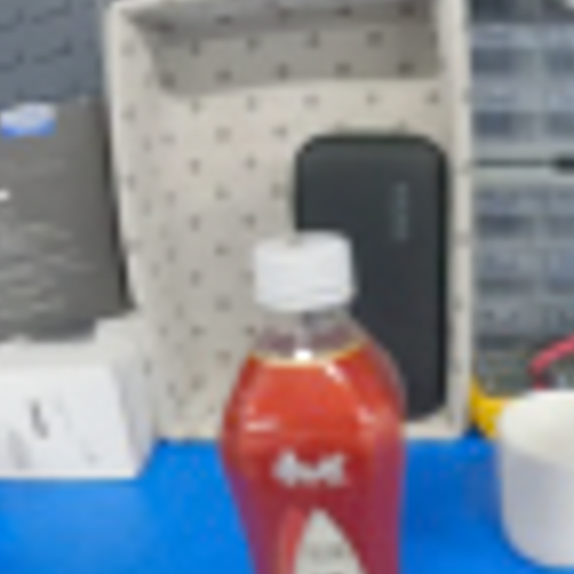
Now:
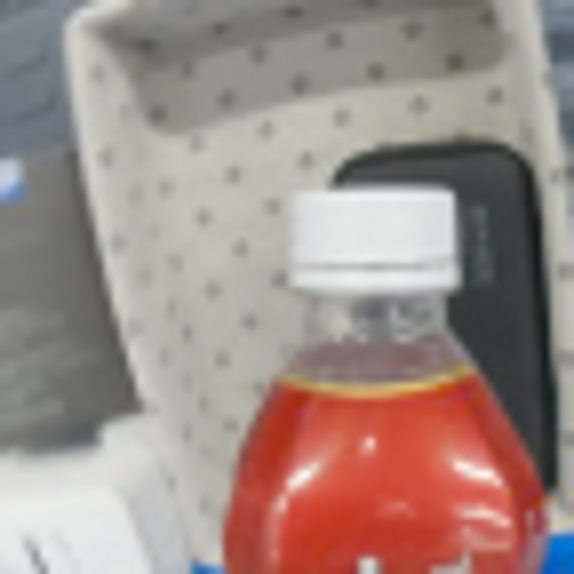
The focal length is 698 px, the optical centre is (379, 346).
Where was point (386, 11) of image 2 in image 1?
[357, 22]
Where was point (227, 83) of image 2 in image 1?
[225, 64]
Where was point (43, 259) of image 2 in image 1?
[64, 185]
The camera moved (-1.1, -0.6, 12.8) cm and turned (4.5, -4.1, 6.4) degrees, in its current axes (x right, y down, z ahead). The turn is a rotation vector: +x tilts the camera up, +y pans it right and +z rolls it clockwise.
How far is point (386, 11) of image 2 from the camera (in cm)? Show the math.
In image 1: (357, 22)
Lens distortion: too large to triangulate
Depth by eye: about 38.5 cm
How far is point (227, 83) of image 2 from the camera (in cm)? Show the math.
In image 1: (225, 64)
Lens distortion: too large to triangulate
Depth by eye: about 40.6 cm
